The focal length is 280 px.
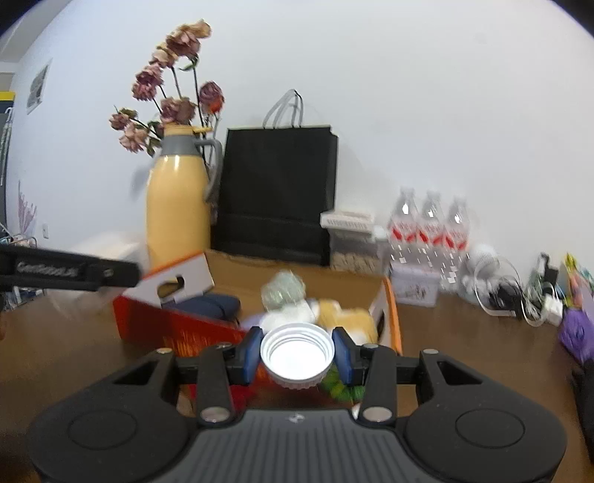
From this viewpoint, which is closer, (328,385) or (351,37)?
(328,385)

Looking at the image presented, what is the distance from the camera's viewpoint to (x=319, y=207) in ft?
1.786

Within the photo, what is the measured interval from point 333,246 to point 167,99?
494 millimetres

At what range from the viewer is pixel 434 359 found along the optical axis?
0.266 feet

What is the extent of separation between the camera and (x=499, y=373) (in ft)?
0.926

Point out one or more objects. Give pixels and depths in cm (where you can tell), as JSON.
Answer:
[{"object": "crumpled clear wrapper", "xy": [282, 290]}, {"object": "dark blue pouch", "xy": [212, 307], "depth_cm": 33.8}, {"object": "white screw lid", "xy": [296, 355], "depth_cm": 12.0}, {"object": "purple pack", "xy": [579, 331]}]

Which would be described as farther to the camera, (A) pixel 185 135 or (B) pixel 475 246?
(B) pixel 475 246

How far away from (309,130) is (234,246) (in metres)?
0.307

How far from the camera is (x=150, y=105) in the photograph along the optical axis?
0.722 meters

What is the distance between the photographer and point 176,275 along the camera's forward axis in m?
0.411

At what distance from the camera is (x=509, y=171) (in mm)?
499

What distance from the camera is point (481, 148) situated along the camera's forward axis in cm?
50.9

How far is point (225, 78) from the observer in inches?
25.06

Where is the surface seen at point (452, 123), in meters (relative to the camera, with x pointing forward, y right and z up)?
(0.516, 0.368, 0.343)

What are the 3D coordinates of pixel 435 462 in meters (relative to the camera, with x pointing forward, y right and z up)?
(0.037, 0.026, -0.036)

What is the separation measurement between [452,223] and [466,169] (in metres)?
0.142

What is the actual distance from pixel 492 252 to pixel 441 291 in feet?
0.514

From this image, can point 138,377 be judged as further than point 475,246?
No
